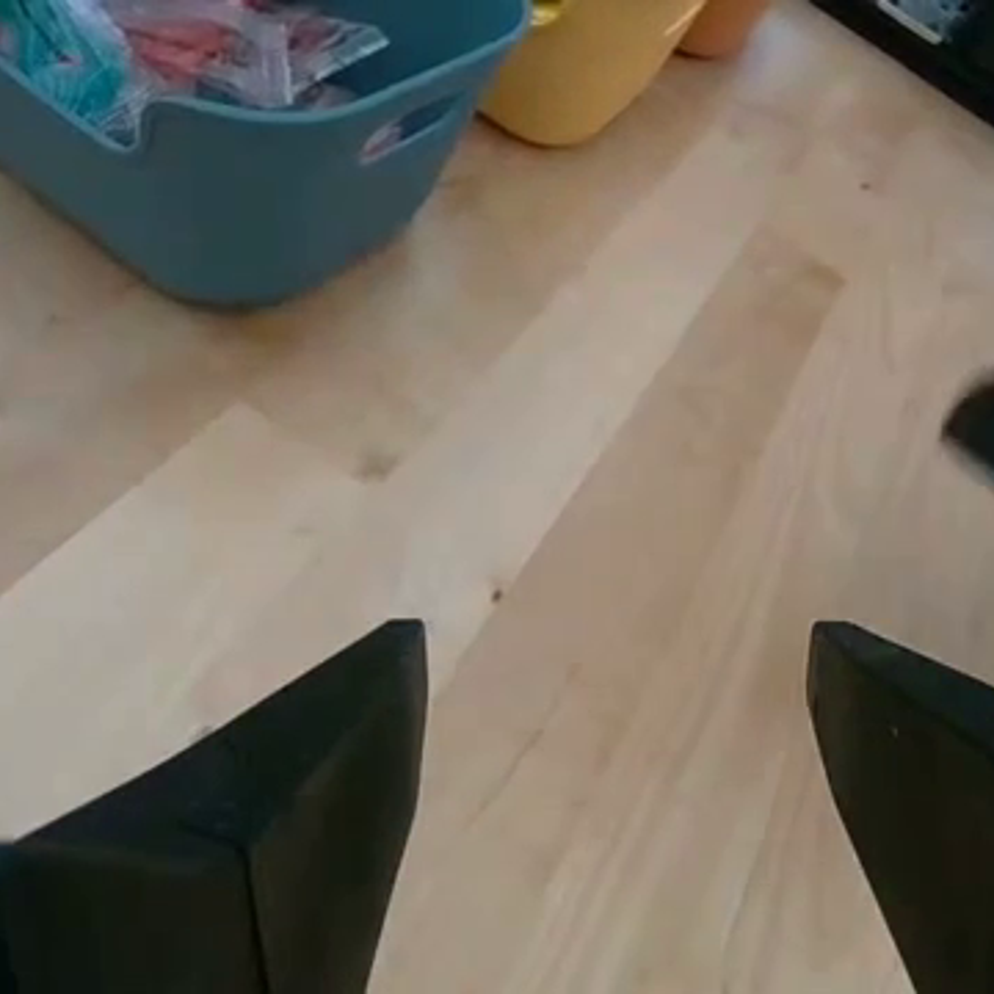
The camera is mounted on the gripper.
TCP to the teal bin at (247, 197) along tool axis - 13.9 cm
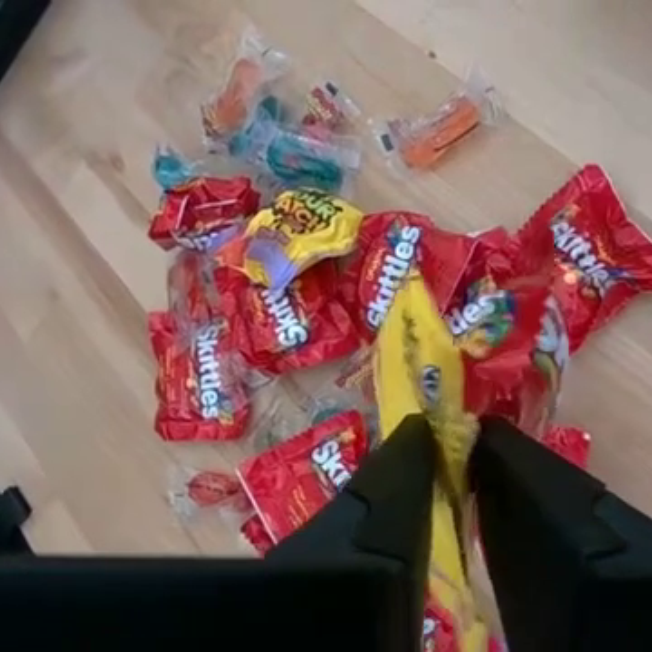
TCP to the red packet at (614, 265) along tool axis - 16.3 cm
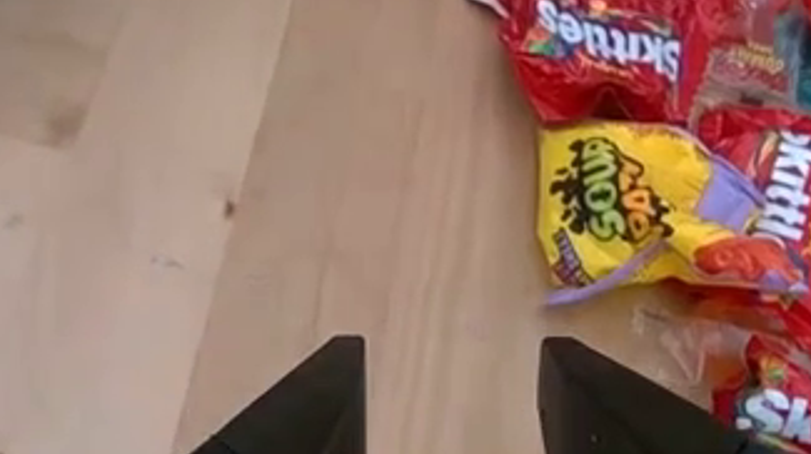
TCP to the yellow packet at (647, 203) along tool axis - 11.8 cm
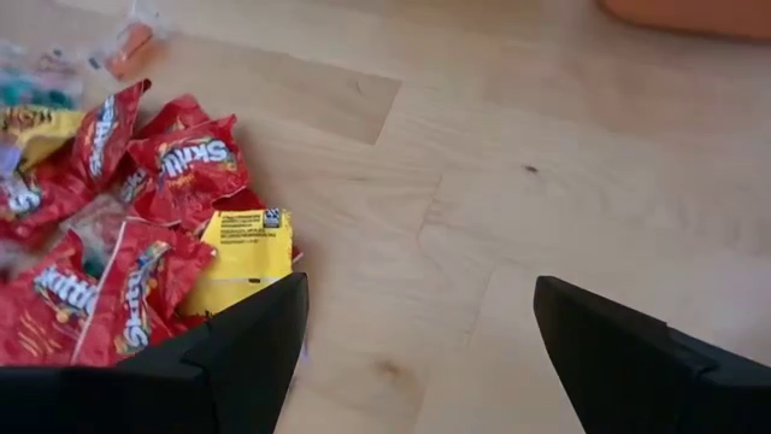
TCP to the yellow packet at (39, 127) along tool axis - 17.4 cm
